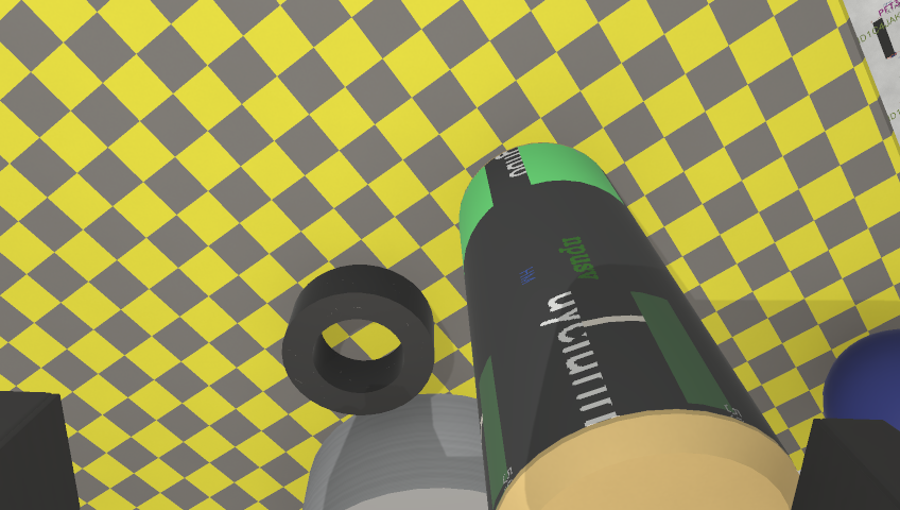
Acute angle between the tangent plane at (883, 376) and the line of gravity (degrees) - 13 degrees
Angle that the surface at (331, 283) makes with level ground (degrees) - 90 degrees
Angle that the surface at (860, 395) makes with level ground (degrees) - 78 degrees
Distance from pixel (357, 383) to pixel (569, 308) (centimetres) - 13.3 cm
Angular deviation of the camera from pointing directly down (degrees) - 29 degrees
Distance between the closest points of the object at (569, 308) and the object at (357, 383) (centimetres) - 2.4 cm
